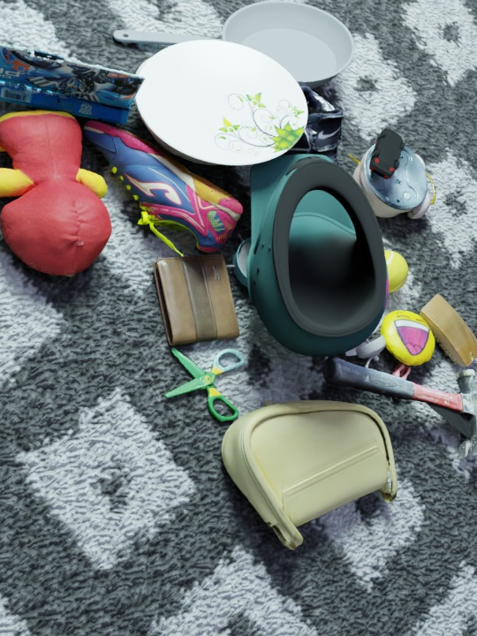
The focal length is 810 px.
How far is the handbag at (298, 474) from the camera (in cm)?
108.5
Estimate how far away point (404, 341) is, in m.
1.213
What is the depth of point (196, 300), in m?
1.075
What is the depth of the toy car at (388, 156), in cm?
124.4
